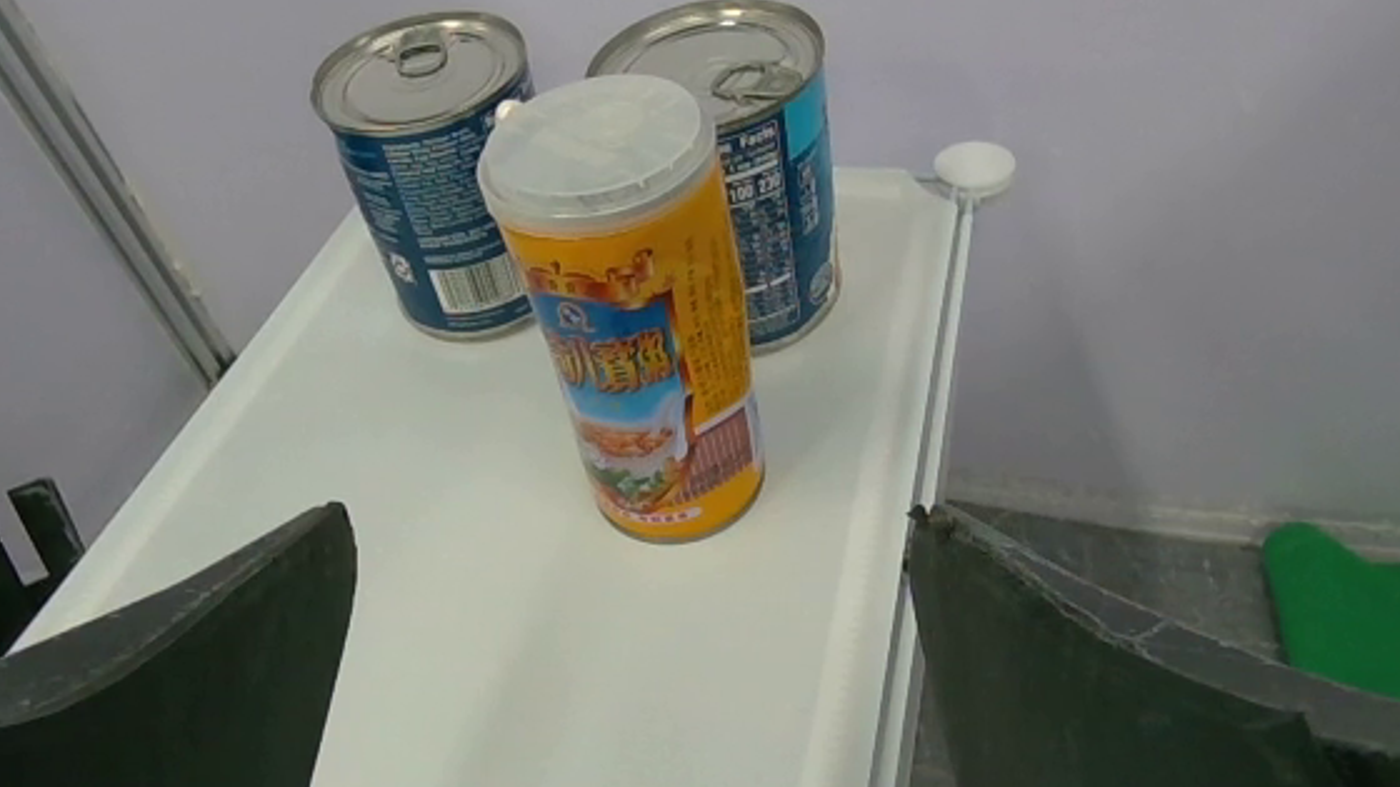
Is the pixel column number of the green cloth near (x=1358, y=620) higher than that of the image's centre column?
Yes.

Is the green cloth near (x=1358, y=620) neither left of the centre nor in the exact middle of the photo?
Yes.

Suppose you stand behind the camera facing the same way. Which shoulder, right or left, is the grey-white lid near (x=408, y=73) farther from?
Right.

